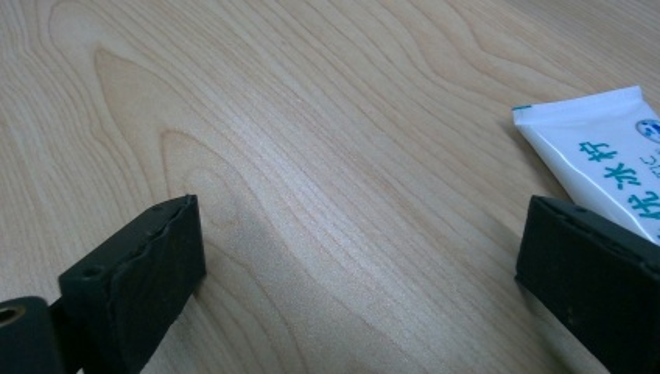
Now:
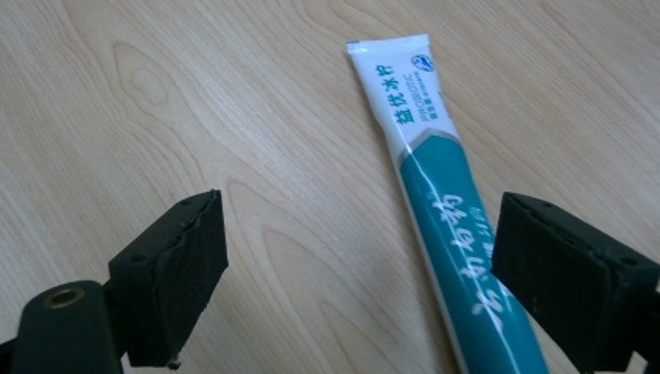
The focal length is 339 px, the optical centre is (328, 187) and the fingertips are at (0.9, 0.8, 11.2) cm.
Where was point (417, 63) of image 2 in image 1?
[651, 134]
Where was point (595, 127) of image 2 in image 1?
out of view
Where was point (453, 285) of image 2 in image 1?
out of view
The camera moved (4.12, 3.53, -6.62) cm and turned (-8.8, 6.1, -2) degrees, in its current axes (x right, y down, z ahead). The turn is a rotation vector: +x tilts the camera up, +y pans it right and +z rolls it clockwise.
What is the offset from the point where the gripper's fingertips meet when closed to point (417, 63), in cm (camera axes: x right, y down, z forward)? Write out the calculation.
Same point in image 1: (651, 134)
Lens distortion: small
Without the rotation = (651, 134) rotated by (8.8, -6.1, 2) degrees = (599, 96)
Disparity in x = 599 - 417 = 182 px
Pixels from centre = 599 - 328 = 271 px
Depth = (focal length × move right - pixels from centre × move ahead) / disparity = (339 × 4.12 - 271 × (-6.62)) / 182 = (1396.68 - (-1794.02)) / 182 = 3190.7 / 182 = 17.5 cm
Right of the camera = (x - centre x) × depth / focal length = (417 - 328) × 17.5 / 339 = 4.6 cm
Down from the camera = (y - centre y) × depth / focal length = (63 - 187) × 17.5 / 339 = -6.4 cm
From the fingertips = (right, down, depth) - fingertips = (4.6, -6.4, 17.5) - (0.9, 0.8, 11.2) = (3.7, -7.2, 6.3) cm
Between the fingers? no
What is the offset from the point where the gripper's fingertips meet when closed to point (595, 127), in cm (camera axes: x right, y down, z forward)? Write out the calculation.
Same point in image 1: out of view, so can't triangulate
Depth by eye ≈ 18.9 cm
Right of the camera ≈ 15.1 cm
Down from the camera ≈ -3.4 cm
From the fingertips = (right, down, depth) - fingertips = (15.1, -3.4, 18.9) - (0.9, 0.8, 11.2) = (14.2, -4.2, 7.7) cm
Between the fingers? no
